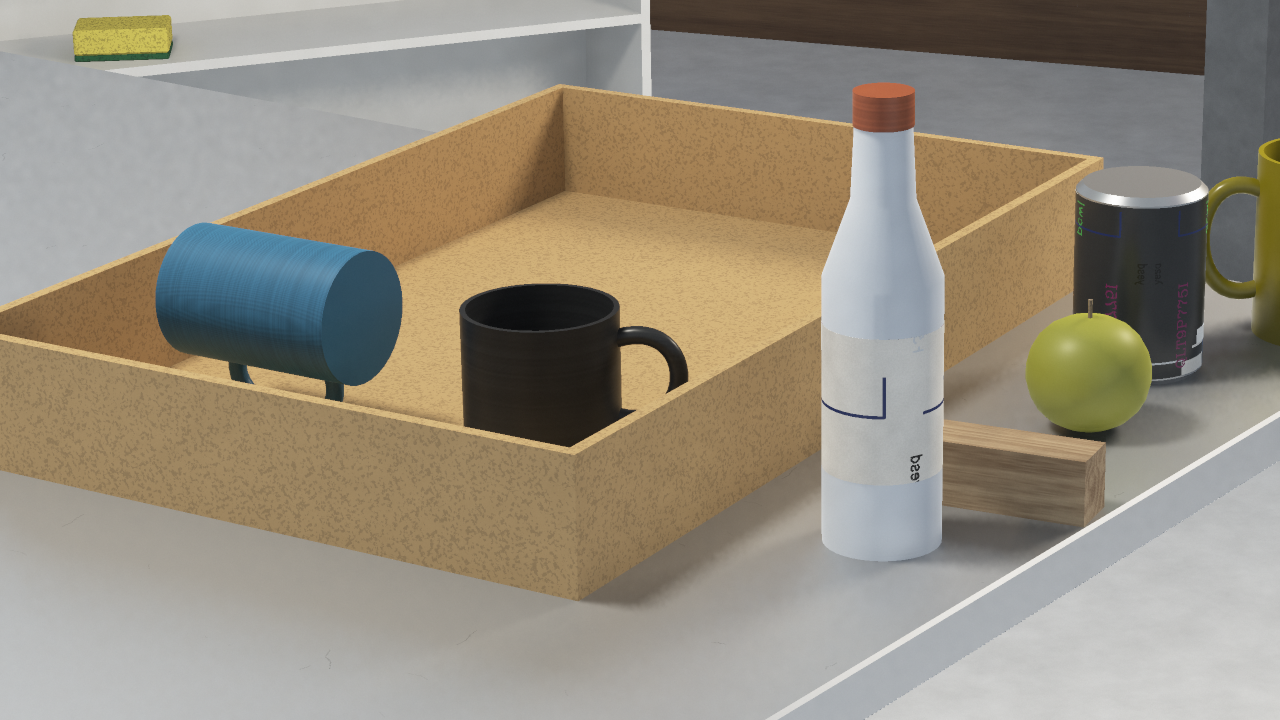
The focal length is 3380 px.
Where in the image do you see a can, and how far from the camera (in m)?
[1145,259], 1.876 m

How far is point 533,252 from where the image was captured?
216.0 centimetres

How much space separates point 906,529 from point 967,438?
8.7 centimetres

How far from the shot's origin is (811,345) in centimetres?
178.9

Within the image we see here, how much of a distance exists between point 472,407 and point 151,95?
87.4 cm

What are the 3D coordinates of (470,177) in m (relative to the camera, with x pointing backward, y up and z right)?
(-2.195, 0.119, -0.110)

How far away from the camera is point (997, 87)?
5.405 m

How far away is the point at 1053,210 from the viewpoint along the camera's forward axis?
2.028m

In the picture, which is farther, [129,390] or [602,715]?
[129,390]

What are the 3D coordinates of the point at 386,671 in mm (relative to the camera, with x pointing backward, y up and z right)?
(-1550, -143, -116)

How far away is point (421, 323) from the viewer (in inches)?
79.77

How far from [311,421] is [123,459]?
13.2 cm

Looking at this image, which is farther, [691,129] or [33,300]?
[691,129]

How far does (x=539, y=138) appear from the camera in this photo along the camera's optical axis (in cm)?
225.8

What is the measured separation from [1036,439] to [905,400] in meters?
0.114

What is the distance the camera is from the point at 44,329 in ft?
6.101

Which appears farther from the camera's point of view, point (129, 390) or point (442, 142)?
point (442, 142)

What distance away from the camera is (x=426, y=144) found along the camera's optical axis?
214.6cm
